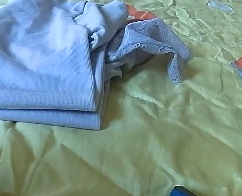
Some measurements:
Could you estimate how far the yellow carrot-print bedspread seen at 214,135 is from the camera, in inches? about 7.7 inches
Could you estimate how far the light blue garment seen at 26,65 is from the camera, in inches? about 8.7 inches
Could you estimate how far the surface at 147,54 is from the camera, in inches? about 10.2 inches
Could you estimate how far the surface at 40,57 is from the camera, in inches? about 8.7 inches
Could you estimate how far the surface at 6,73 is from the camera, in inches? about 8.2 inches
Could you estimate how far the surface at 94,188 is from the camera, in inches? about 5.8 inches
